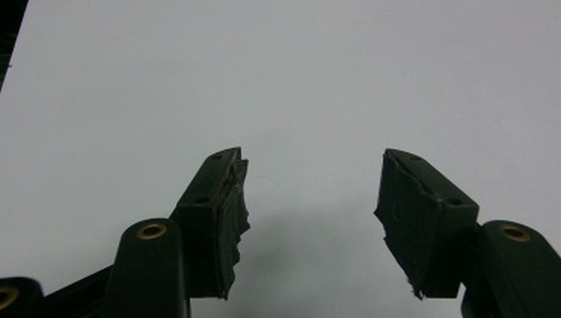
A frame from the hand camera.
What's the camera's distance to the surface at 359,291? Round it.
14 centimetres

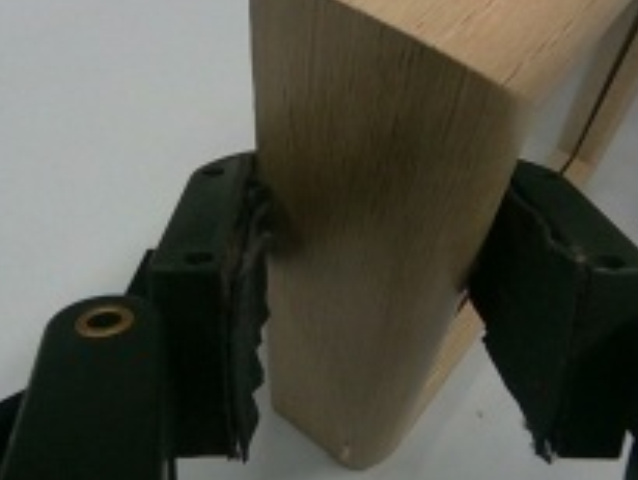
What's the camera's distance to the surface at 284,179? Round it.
9 centimetres

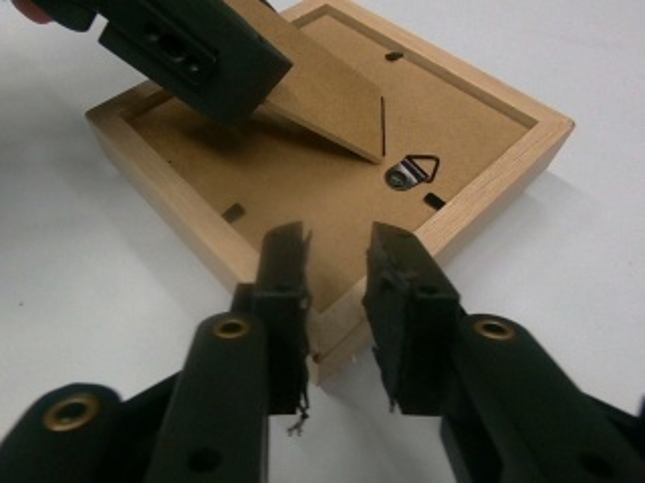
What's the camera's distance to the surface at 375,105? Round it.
15 centimetres

